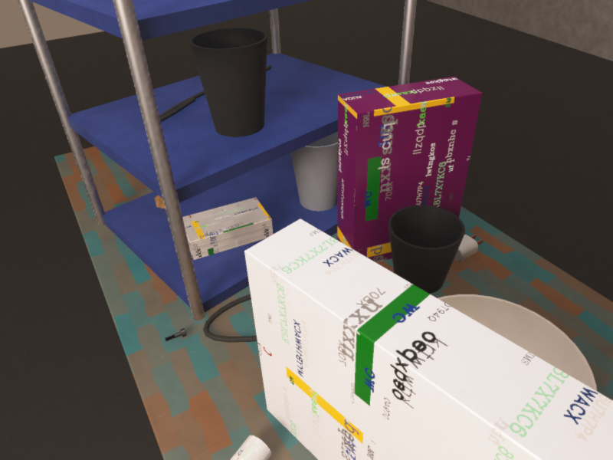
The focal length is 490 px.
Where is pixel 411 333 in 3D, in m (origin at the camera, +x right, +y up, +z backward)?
(0.063, -0.062, -0.292)

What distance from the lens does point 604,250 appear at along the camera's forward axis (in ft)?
5.615

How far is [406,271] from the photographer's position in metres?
0.587

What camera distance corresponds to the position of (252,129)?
0.581 meters

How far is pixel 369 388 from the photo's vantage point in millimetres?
315

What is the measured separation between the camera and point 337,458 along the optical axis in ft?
1.330

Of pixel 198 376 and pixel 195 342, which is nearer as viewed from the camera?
pixel 198 376

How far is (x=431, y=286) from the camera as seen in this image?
595mm

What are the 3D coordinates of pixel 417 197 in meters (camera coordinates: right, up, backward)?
(0.141, 0.041, -0.613)

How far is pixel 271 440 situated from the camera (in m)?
0.458

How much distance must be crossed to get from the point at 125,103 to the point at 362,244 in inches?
15.10

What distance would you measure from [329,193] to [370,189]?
139 mm

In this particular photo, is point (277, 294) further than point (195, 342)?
No

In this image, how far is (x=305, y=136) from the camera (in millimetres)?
583

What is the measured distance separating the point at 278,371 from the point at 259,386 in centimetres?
10.1

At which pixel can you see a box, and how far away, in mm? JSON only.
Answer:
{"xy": [401, 156], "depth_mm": 569}

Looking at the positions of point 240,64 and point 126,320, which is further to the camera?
point 126,320

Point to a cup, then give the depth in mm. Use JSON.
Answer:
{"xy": [233, 77], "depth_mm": 529}

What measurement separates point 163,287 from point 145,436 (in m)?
0.750
